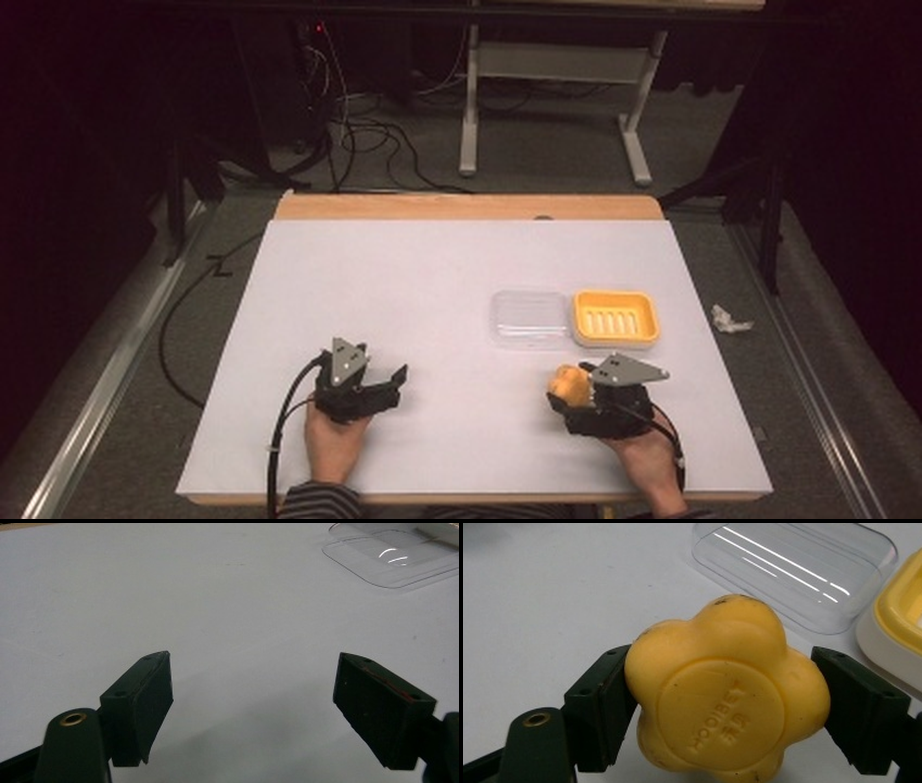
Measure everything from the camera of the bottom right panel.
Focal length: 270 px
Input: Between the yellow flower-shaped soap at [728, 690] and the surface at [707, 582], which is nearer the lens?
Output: the yellow flower-shaped soap at [728, 690]
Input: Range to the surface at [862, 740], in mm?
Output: 70 mm
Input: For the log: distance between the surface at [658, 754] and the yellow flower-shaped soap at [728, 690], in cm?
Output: 3.0 cm
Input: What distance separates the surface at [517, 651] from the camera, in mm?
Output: 155 mm
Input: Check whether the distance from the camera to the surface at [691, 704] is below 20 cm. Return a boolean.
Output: true
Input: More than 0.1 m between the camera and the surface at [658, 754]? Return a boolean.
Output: false
